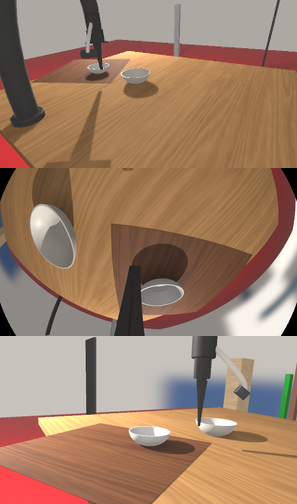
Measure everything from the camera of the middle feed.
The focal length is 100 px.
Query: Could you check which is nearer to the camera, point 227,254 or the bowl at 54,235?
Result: The bowl at 54,235.
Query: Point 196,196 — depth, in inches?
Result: 4.7 in.
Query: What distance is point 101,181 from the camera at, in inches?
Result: 4.0 in.
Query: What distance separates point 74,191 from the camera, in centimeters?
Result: 10.3 cm.
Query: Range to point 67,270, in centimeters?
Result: 21.7 cm.
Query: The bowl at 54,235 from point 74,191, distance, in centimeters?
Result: 11.7 cm.
